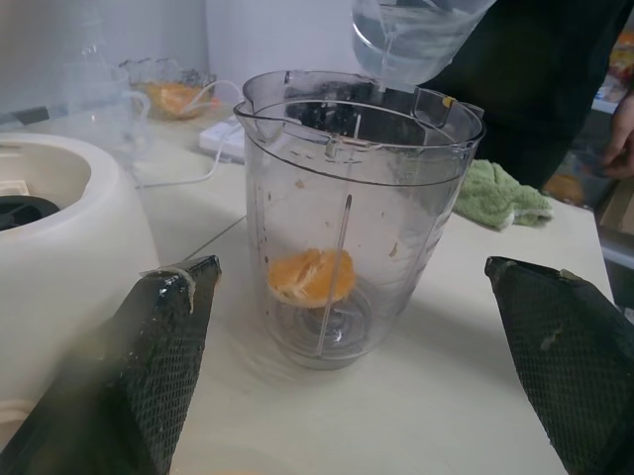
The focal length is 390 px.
To grasp the blender jar at pixel (x=322, y=274), what opening width is needed? Reply in plain English. -> Roughly 11.5 centimetres.
Length of the blender jar at pixel (x=322, y=274)? Reply in plain English. -> It's about 18.2 centimetres long.
Work out how far the blender jar at pixel (x=322, y=274) is from the camera's viewpoint. Reply in plain English. -> The camera is 20.7 centimetres from the blender jar at pixel (x=322, y=274).
